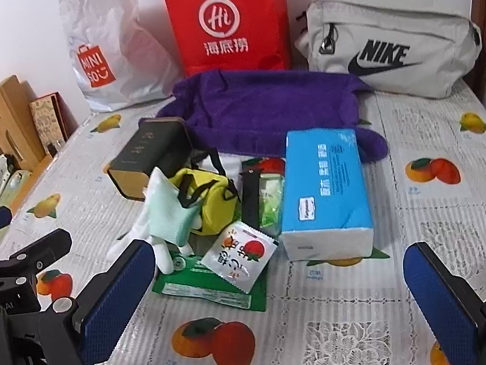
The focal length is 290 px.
Which of the blue tissue pack at pixel (327, 222) or the grey Nike bag at pixel (409, 46) would a compact lightbox more easily hold for photographing? Answer: the blue tissue pack
If one were laid flat on top of the other, which could completely hide the other from above, the grey Nike bag at pixel (409, 46) or the blue tissue pack at pixel (327, 222)? Answer: the grey Nike bag
